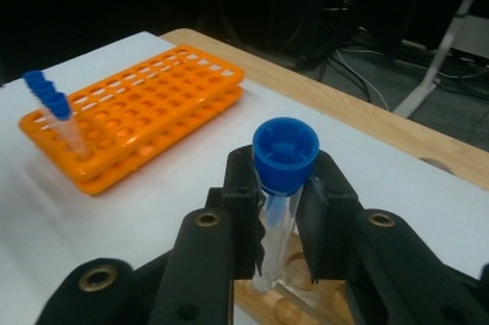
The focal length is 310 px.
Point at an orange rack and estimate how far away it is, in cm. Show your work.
Pixel: (140, 110)
Opposite edges: (50, 159), (234, 68)
Span in pixels = √((234 − 50)² + (159 − 68)²) = 205 px
Real span ≈ 23.9 cm
Depth = focal length × real span ÷ span in pixels = 310 × 23.9 ÷ 205 = 36.1 cm
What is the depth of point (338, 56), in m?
1.853
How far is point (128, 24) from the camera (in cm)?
129.9
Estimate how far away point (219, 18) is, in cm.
157.2
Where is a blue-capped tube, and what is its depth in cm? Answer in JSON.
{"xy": [285, 138], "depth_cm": 8.3}
